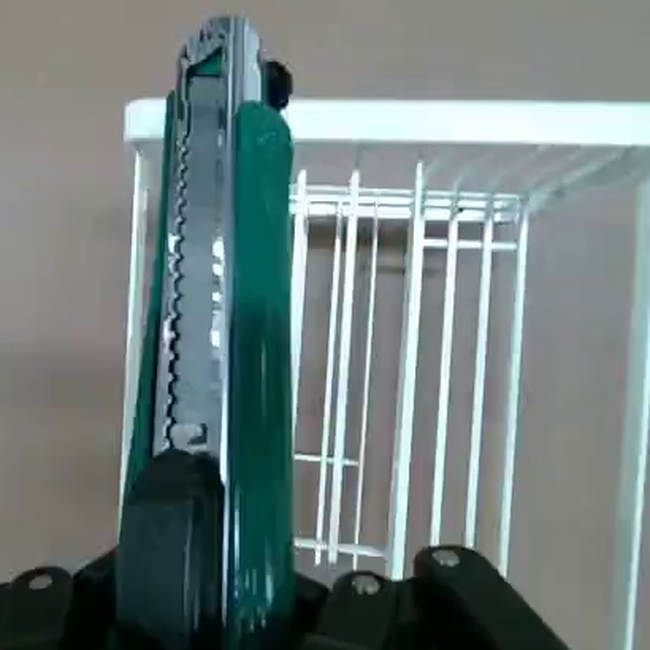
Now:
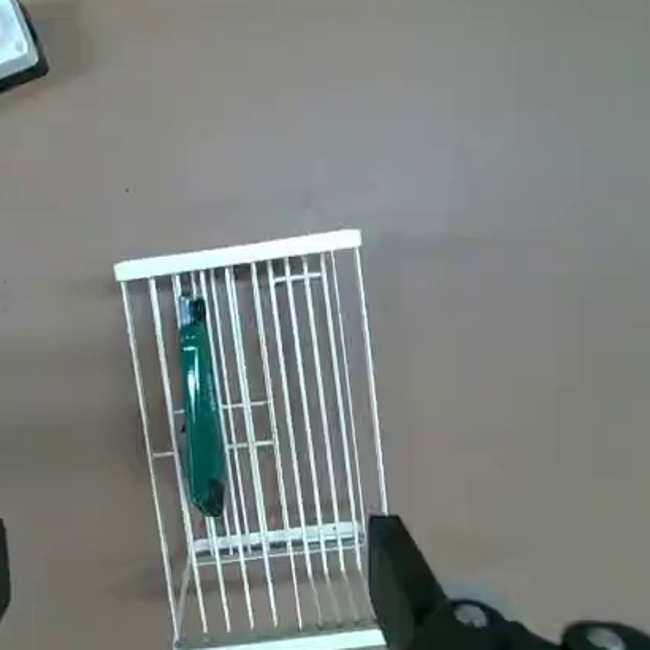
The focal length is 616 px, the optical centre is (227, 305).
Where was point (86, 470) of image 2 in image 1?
[39, 509]
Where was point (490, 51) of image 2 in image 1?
out of view
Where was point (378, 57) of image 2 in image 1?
out of view
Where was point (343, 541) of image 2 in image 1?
out of view
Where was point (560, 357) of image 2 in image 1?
out of view
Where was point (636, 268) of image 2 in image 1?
out of view
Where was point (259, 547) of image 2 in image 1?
out of view
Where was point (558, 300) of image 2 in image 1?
out of view
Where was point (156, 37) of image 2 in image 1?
out of view
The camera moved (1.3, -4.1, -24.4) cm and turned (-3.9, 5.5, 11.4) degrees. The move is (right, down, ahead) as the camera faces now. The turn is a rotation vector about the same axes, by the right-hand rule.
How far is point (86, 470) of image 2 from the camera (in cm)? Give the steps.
Match in image 1: (39, 509)
Lens distortion: small
With the camera's turn undone = (39, 509) rotated by (3.9, -5.5, -11.4) degrees = (19, 508)
Disparity in x = 19 - 86 = -67 px
Pixels from centre = 19 - 227 = -208 px
Depth = (focal length * move right - pixels from centre * move ahead) / disparity = (616 * 1.3 - (-208) * (-24.4)) / (-67) = (800.8 - 5075.2) / (-67) = -4274.4 / (-67) = 63.8 cm
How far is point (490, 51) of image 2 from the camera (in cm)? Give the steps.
Match in image 1: out of view, so can't triangulate
Estimated depth ~ 58.5 cm
